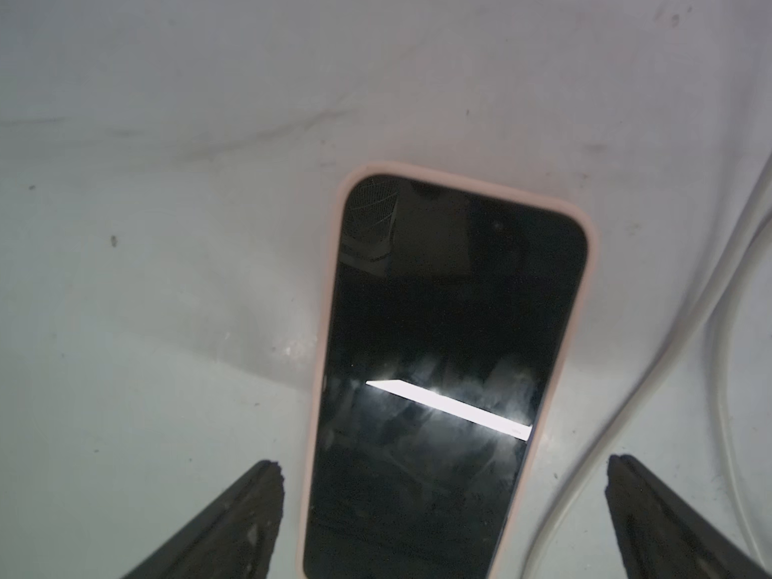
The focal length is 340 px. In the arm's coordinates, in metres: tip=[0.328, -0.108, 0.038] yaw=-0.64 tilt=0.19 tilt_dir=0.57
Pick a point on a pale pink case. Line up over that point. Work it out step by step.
Pale pink case: pixel (404, 170)
Spot straight below the gripper: (428, 417)
Error right in the image ≈ -0.006 m
Error up in the image ≈ 0.077 m
Image right, in the arm's axes = (cos(yaw), sin(yaw)) = (cos(-0.64), sin(-0.64)) = (0.802, -0.597)
Image up, in the arm's axes = (-sin(yaw), cos(yaw)) = (0.597, 0.802)
Move = error right * image right + error up * image up = -0.006 * (0.802, -0.597) + 0.077 * (0.597, 0.802) = (0.041, 0.065) m
Target = tip + move = (0.328, -0.108) + (0.041, 0.065) = (0.369, -0.043) m
Length of the move = sqrt(0.041^2 + 0.065^2) = 0.077 m
Already lined up (within 0.02 m)? 0.077 >= 0.02, so no
